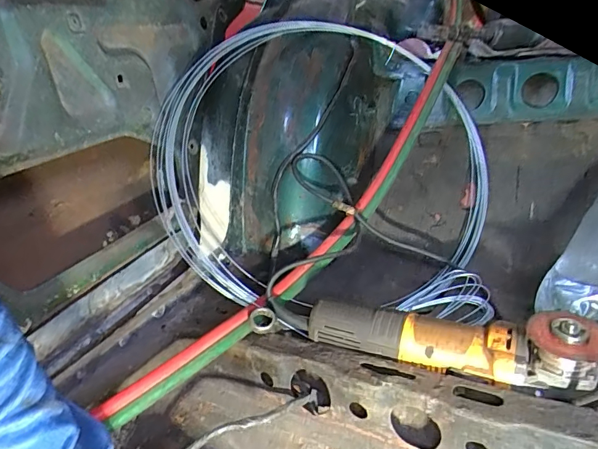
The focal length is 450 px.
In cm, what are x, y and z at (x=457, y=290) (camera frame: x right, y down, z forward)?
(19.4, 8.1, 54.6)

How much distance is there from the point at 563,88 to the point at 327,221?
38.5 centimetres

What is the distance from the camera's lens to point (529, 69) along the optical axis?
2.153 feet

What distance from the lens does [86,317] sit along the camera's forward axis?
0.516m

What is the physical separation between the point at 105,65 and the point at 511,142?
574 millimetres

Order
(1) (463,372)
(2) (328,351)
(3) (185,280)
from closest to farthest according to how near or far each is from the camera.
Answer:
(1) (463,372) → (2) (328,351) → (3) (185,280)

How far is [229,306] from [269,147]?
0.262 meters

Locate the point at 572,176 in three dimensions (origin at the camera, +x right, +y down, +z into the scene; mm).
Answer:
(378, -67, 617)

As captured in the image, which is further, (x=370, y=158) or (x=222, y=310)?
(x=370, y=158)

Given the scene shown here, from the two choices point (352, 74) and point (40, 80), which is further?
point (352, 74)

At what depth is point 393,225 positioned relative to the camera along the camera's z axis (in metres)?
0.711

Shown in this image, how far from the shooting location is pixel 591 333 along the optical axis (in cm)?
37.5

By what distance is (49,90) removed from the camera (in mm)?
475

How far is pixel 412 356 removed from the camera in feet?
1.415

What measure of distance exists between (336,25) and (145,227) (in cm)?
43.3

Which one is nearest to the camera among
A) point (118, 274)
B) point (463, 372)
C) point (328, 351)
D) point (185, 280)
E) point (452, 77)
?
point (463, 372)

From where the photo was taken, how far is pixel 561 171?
2.066 feet

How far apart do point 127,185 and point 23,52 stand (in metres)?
0.301

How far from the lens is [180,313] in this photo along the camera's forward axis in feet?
1.907

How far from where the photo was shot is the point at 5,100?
0.433 metres

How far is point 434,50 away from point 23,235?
2.300ft

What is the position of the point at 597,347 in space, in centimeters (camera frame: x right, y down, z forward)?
(24.6, 10.2, 36.8)

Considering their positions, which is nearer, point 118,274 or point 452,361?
point 452,361
